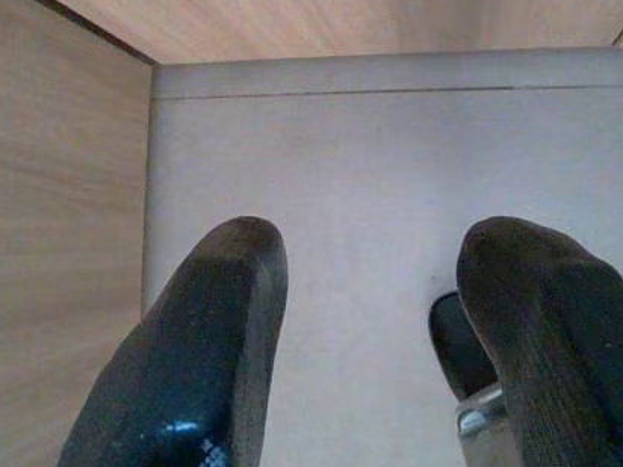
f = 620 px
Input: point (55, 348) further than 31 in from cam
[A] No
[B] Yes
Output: A
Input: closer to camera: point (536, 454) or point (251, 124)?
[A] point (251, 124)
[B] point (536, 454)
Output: B
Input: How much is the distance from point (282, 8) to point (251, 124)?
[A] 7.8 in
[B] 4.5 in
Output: A
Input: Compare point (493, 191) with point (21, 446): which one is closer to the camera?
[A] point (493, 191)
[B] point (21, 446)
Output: B
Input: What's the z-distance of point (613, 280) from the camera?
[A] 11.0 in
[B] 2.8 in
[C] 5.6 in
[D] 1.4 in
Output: B
